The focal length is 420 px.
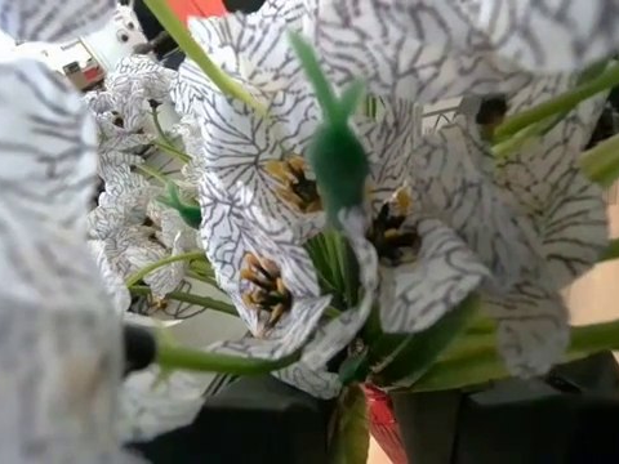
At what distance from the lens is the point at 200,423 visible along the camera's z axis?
3.6 centimetres

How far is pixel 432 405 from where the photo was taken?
6.6cm

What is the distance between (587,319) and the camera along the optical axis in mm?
357

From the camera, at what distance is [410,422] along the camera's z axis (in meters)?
0.078

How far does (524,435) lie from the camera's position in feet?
0.134
